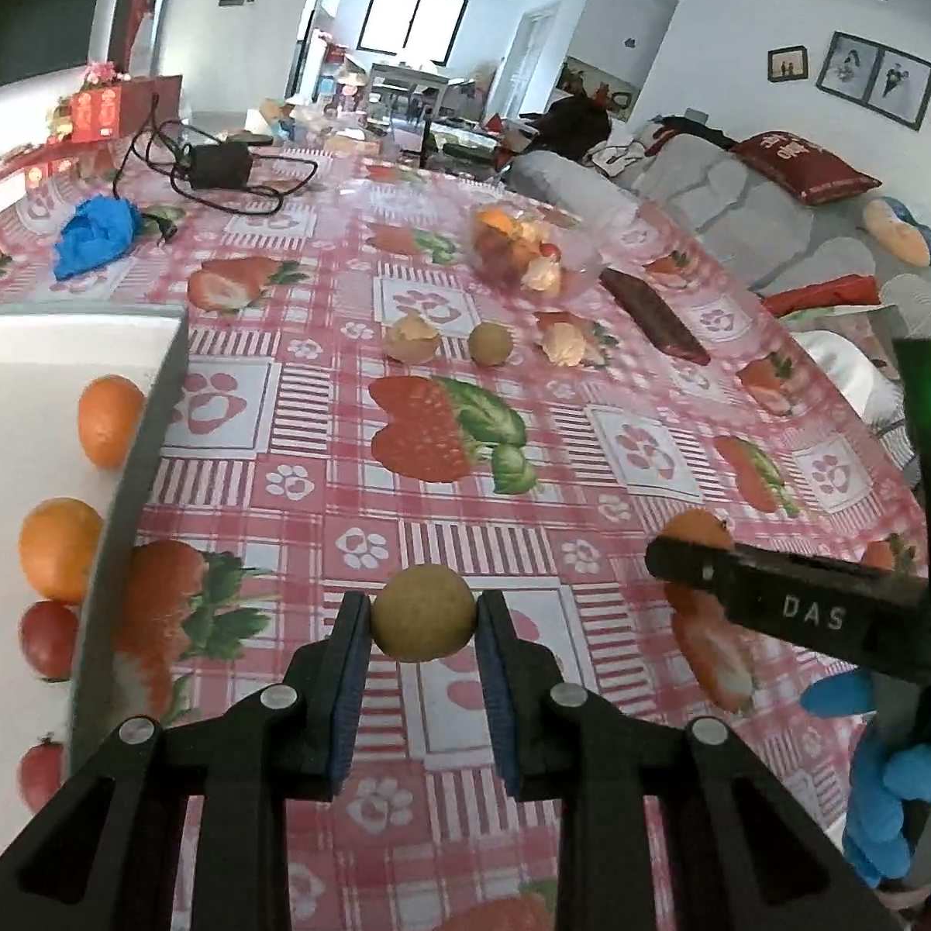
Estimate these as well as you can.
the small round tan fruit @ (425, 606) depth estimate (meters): 0.108
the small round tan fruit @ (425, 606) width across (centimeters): 2.5
